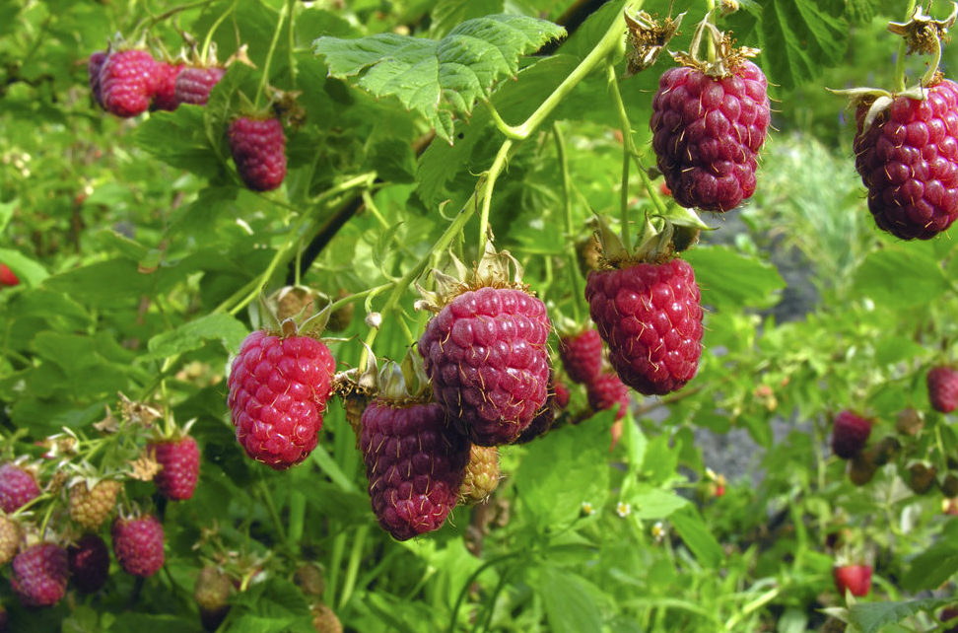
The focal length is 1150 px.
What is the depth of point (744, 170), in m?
0.184
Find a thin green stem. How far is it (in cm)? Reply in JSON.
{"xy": [489, 190], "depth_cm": 18.0}
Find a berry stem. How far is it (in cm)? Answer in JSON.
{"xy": [568, 220], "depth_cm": 25.5}
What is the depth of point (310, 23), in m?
0.300
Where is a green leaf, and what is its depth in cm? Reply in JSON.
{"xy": [440, 63], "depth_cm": 19.0}
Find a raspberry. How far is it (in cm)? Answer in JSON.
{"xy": [490, 362], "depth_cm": 17.9}
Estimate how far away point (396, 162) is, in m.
0.281
